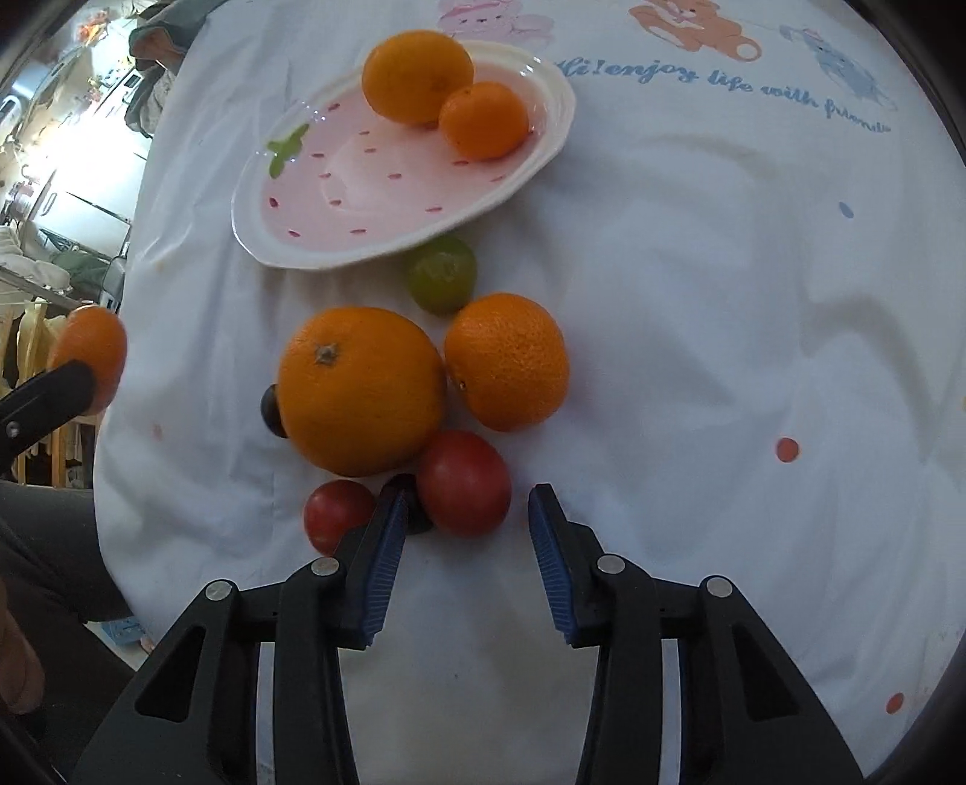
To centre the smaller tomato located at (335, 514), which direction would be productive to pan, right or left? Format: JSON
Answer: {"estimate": "left"}
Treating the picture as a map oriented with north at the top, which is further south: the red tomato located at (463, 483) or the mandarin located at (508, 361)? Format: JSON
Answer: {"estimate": "the red tomato"}
